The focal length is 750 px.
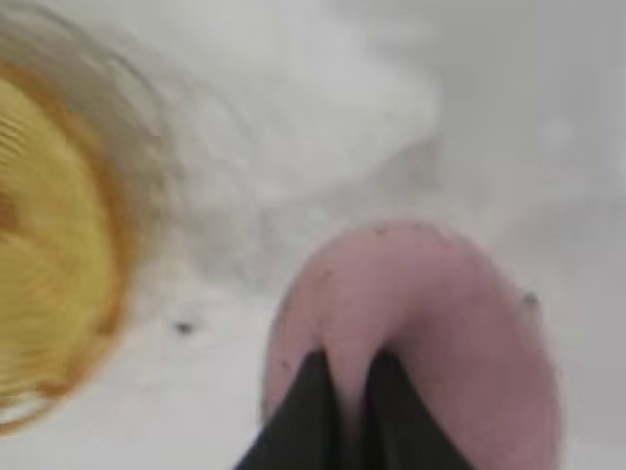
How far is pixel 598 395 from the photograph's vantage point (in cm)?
20.4

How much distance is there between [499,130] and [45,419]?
0.169m

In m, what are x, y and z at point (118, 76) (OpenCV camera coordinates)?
(-0.053, -0.044, 0.212)

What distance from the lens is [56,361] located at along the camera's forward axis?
0.217 m

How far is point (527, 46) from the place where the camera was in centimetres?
18.4

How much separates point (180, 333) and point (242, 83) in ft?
0.256

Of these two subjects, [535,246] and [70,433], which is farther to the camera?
[70,433]

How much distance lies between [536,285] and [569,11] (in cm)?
7.1

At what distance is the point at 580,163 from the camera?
18.9 centimetres

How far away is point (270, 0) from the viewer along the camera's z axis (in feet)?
0.643

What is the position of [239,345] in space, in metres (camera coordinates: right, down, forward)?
(-0.022, 0.033, 0.227)

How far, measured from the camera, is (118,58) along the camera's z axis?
0.690 ft

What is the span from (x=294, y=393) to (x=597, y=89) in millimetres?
120

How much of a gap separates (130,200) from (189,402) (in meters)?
0.065

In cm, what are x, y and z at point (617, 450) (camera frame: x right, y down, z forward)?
(8.4, 5.9, 20.7)

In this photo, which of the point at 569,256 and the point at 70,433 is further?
the point at 70,433

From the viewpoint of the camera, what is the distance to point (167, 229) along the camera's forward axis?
0.729ft

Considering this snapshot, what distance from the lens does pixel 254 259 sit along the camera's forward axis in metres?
0.218

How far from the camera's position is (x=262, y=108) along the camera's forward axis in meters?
0.205

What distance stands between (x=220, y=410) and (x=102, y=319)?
0.153 ft
